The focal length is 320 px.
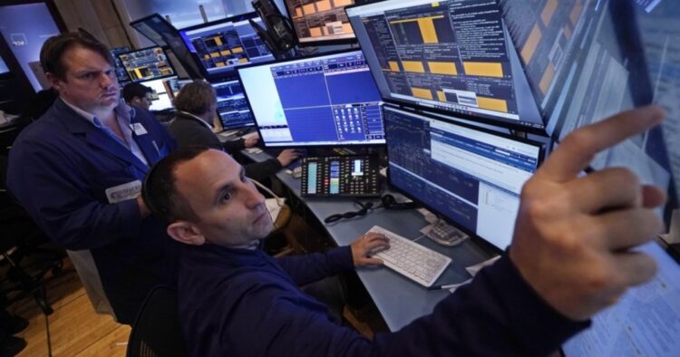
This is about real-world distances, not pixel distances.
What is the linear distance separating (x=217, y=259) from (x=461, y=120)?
788 mm

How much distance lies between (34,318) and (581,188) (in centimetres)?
346

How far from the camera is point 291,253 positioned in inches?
96.7

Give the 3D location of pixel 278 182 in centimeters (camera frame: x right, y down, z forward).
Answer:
(-52, 3, 271)

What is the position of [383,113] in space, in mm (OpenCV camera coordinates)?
(165, -248, 1228)

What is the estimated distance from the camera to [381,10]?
3.00ft

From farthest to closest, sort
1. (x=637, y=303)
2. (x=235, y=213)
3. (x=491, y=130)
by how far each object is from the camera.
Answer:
(x=235, y=213) > (x=491, y=130) > (x=637, y=303)

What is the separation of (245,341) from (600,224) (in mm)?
639

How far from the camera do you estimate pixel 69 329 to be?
7.42ft

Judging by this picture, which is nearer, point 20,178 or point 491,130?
point 491,130

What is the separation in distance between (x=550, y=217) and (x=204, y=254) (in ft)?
2.73

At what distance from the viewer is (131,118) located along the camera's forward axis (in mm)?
1571

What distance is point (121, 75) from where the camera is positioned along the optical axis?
363 cm

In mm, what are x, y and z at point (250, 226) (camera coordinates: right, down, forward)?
(-272, 145, 979)

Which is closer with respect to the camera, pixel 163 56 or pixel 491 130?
pixel 491 130

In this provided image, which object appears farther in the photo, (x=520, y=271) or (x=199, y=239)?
(x=199, y=239)

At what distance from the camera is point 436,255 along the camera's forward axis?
3.32 ft

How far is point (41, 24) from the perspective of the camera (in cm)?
443

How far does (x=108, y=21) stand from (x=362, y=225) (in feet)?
17.9

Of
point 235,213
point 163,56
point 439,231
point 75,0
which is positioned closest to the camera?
point 235,213

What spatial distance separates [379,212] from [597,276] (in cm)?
109

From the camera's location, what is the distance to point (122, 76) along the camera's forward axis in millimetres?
3635

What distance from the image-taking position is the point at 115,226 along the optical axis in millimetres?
1215
